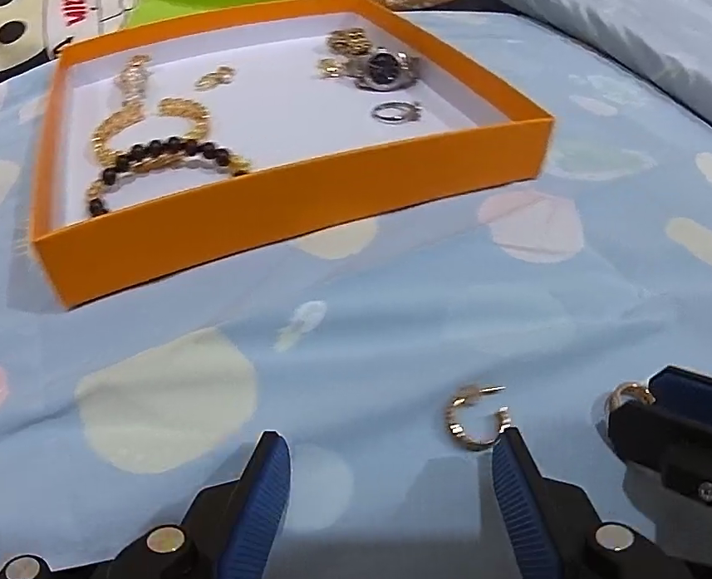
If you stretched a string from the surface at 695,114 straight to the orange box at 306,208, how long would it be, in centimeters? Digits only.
31.1
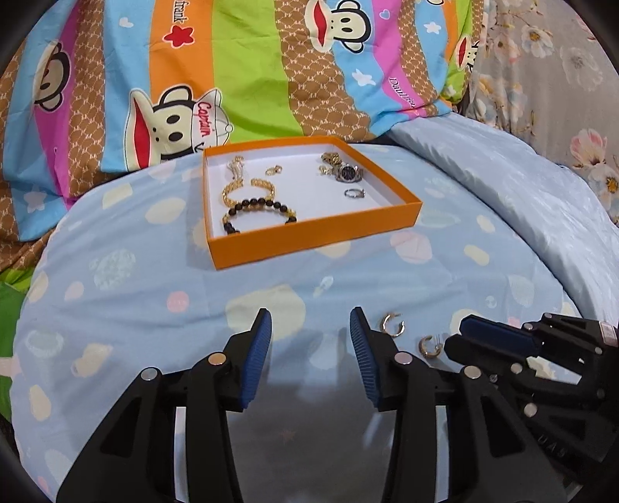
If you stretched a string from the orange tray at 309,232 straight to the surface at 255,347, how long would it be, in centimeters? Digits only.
11.7
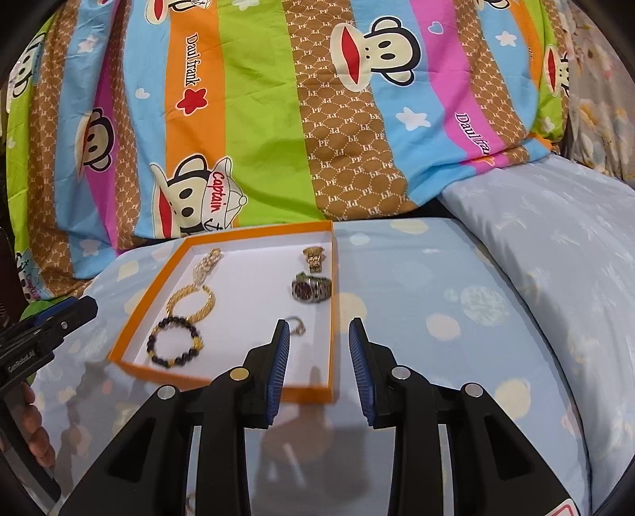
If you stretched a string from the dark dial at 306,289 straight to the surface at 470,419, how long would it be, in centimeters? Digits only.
18.9
